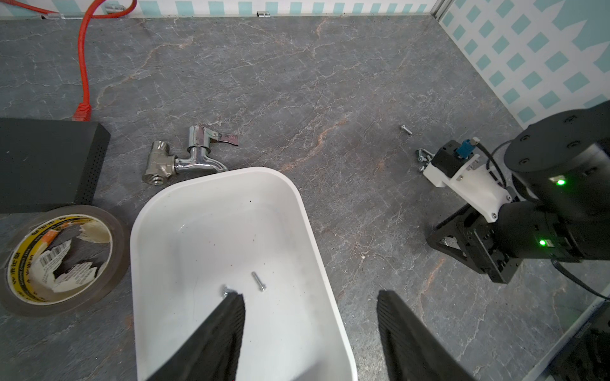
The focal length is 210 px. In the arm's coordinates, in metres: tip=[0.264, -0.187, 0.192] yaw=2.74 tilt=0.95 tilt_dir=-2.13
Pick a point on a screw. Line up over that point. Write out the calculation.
Screw: pixel (261, 286)
Going straight down, the gripper lands at: (275, 301)
Offset right in the picture ~ -0.017 m
Offset up in the picture ~ 0.014 m
Picture right, in the arm's axes = (cos(yaw), sin(yaw)) = (cos(2.74), sin(2.74)) = (-0.920, 0.391)
Picture up, in the arm's axes = (-sin(yaw), cos(yaw)) = (-0.391, -0.920)
Move = offset right * picture right + offset up * picture up = -0.017 * (-0.920, 0.391) + 0.014 * (-0.391, -0.920) = (0.010, -0.020) m
New position = tip + move = (0.264, -0.187) + (0.010, -0.020) = (0.274, -0.207) m
Distance to move = sqrt(0.010**2 + (-0.020)**2) = 0.022 m
Lined up to begin with (within 0.02 m)? 0.022 >= 0.02, so no
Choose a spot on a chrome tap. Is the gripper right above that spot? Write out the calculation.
Chrome tap: pixel (164, 165)
Going straight down, the gripper lands at: (275, 301)
Offset right in the picture ~ -0.148 m
Offset up in the picture ~ 0.140 m
Picture right, in the arm's axes = (cos(yaw), sin(yaw)) = (cos(2.74), sin(2.74)) = (-0.920, 0.391)
Picture up, in the arm's axes = (-sin(yaw), cos(yaw)) = (-0.391, -0.920)
Move = offset right * picture right + offset up * picture up = -0.148 * (-0.920, 0.391) + 0.140 * (-0.391, -0.920) = (0.081, -0.187) m
New position = tip + move = (0.264, -0.187) + (0.081, -0.187) = (0.345, -0.374) m
Distance to move = sqrt(0.081**2 + (-0.187)**2) = 0.204 m
Lined up (within 0.02 m)? 0.204 >= 0.02, so no
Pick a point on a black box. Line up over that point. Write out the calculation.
Black box: pixel (66, 172)
Going straight down, the gripper lands at: (275, 301)
Offset right in the picture ~ -0.237 m
Offset up in the picture ~ 0.119 m
Picture right, in the arm's axes = (cos(yaw), sin(yaw)) = (cos(2.74), sin(2.74)) = (-0.920, 0.391)
Picture up, in the arm's axes = (-sin(yaw), cos(yaw)) = (-0.391, -0.920)
Move = offset right * picture right + offset up * picture up = -0.237 * (-0.920, 0.391) + 0.119 * (-0.391, -0.920) = (0.172, -0.202) m
New position = tip + move = (0.264, -0.187) + (0.172, -0.202) = (0.436, -0.389) m
Distance to move = sqrt(0.172**2 + (-0.202)**2) = 0.265 m
Lined up to begin with (within 0.02 m)? 0.265 >= 0.02, so no
